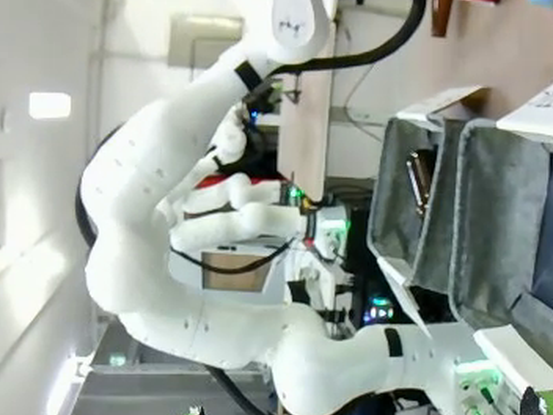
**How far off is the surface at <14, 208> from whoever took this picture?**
Maybe 3679 mm.

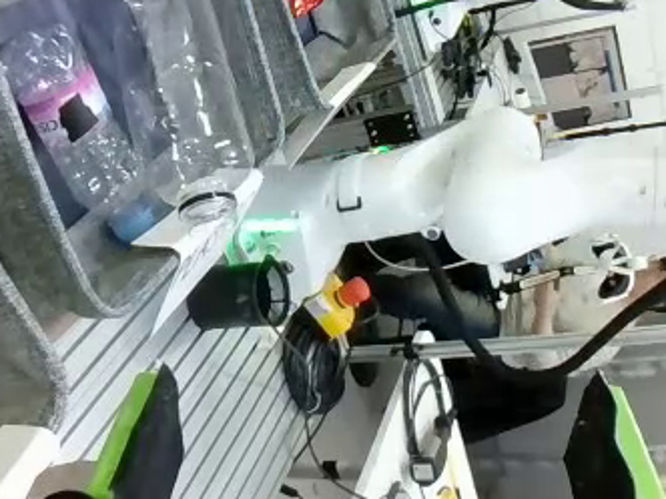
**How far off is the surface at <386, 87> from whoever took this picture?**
Maybe 2067 mm.

